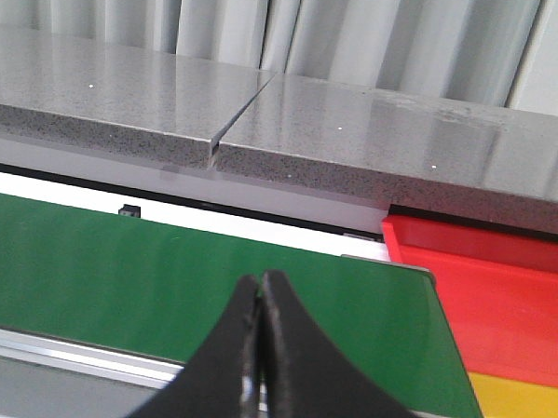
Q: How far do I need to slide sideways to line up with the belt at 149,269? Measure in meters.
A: left 0.082 meters
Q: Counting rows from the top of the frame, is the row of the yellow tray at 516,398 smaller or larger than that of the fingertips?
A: larger
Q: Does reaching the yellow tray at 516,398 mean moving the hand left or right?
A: right
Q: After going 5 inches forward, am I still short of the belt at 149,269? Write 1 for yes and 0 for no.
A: 1
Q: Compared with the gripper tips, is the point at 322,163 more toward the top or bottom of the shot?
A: top
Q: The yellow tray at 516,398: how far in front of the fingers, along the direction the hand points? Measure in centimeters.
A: 16.3 centimeters
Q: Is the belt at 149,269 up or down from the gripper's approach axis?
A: down
